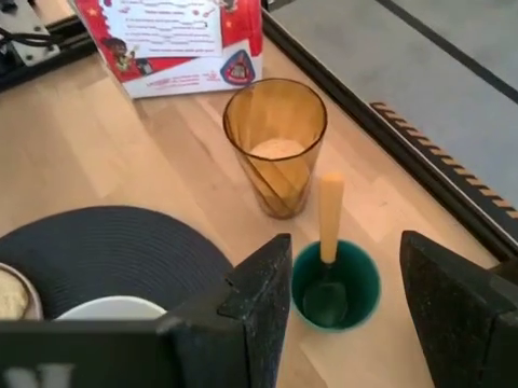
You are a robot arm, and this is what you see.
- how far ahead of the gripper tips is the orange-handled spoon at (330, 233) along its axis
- 168 millimeters
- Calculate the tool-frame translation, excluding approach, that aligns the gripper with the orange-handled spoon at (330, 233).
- Right: 7 millimeters, then down: 81 millimeters
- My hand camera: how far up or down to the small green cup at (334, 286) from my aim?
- Down: 167 millimeters
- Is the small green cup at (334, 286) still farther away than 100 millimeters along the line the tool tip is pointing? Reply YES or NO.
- YES
